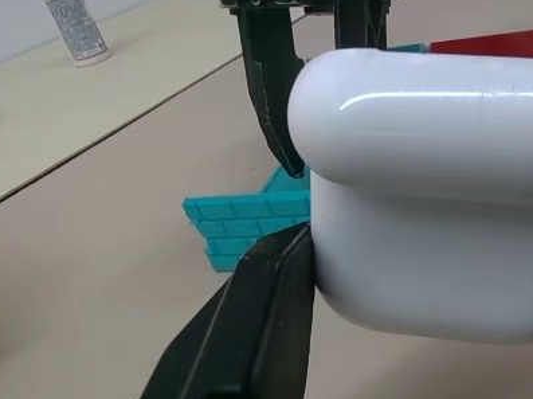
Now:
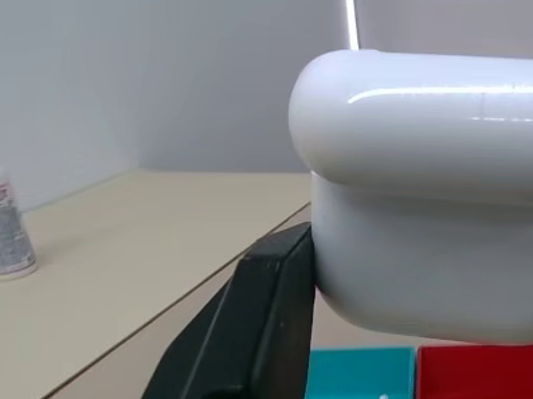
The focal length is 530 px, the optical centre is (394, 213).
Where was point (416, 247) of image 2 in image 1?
moved
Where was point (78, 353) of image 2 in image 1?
[140, 101]
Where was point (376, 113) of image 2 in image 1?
moved
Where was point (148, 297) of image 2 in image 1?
[202, 61]
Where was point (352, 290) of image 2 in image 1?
moved
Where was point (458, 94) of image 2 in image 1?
moved
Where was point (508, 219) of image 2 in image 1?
moved
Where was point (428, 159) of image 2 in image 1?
moved
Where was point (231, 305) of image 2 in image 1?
on the gripper
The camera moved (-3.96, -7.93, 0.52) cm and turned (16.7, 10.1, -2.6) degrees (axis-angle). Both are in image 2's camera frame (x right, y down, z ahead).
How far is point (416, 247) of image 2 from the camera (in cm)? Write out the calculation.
Match in image 1: it moved, so can't triangulate
Depth by eye ≈ 8.9 cm
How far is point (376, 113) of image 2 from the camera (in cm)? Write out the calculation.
Match in image 1: it moved, so can't triangulate
Depth by eye ≈ 7.4 cm
